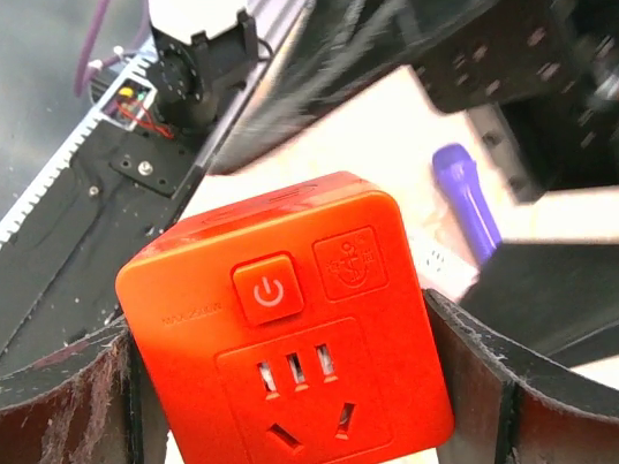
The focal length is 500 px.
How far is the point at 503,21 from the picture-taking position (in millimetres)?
132

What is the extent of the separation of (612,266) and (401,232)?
0.09 metres

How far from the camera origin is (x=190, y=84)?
43.1cm

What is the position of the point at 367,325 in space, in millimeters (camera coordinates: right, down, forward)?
(12, 19, 100)

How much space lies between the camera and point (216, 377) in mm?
100

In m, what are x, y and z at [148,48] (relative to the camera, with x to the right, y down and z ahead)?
(-0.182, -0.206, 0.563)

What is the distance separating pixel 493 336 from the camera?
106mm

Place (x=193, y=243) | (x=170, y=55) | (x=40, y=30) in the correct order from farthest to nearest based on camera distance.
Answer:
1. (x=40, y=30)
2. (x=170, y=55)
3. (x=193, y=243)

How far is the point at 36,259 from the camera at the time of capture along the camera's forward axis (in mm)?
444

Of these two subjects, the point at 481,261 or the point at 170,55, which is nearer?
the point at 170,55

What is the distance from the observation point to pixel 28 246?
446mm

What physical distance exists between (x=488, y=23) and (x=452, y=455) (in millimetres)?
111

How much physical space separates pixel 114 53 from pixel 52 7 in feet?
0.29

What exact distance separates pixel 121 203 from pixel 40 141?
0.333 ft

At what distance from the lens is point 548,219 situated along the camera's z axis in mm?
627

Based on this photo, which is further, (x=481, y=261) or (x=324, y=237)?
(x=481, y=261)

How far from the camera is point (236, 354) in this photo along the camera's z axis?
99 millimetres

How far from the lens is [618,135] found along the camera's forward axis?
13.4 cm

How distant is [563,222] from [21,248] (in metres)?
0.61

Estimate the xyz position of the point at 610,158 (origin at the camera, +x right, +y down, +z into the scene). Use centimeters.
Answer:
(9.3, -2.3, 15.2)

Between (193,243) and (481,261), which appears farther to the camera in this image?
(481,261)

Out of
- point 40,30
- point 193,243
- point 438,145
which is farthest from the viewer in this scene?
point 438,145

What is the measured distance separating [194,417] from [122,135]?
1.519 ft
